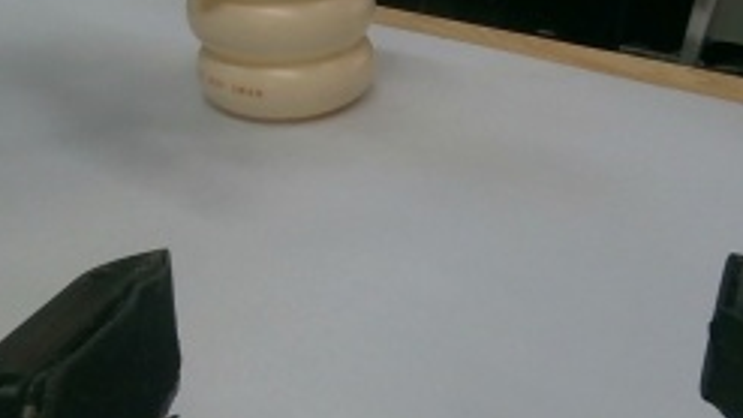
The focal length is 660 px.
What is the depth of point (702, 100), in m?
0.38
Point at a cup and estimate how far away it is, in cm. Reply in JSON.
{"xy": [284, 4], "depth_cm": 32.2}
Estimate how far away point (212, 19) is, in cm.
33.1
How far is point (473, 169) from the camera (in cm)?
31.7
